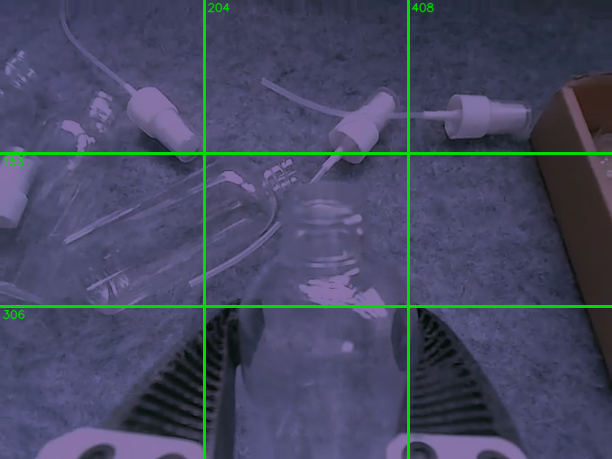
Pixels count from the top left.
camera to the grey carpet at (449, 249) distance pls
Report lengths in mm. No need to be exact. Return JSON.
{"value_mm": 224}
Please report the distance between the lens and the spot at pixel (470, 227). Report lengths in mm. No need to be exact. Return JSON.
{"value_mm": 228}
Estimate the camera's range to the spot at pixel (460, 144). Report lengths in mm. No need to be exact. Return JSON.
{"value_mm": 247}
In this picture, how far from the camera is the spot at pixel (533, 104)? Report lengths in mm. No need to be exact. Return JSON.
{"value_mm": 256}
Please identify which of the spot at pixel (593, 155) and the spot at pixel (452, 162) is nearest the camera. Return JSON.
{"value": "spot at pixel (593, 155)"}
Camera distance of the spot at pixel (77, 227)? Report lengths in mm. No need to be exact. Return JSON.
{"value_mm": 233}
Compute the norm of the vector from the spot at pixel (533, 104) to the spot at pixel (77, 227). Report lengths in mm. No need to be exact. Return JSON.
{"value_mm": 267}
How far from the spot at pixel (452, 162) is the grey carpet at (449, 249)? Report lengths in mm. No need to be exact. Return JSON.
{"value_mm": 52}
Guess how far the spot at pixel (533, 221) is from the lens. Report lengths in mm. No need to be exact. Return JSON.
{"value_mm": 229}
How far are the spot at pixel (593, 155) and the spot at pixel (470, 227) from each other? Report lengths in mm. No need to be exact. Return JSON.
{"value_mm": 63}
